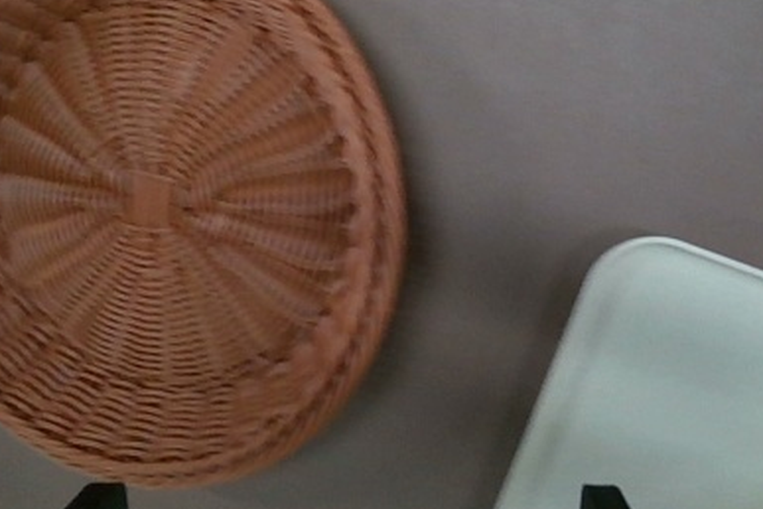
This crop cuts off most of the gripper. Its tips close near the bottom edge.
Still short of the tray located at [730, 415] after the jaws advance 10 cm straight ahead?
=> yes
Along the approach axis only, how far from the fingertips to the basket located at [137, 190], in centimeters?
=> 27
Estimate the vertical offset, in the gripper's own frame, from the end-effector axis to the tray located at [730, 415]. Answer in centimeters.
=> down 7
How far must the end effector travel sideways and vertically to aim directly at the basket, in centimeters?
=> left 14, up 4
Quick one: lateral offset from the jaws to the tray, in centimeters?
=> right 17
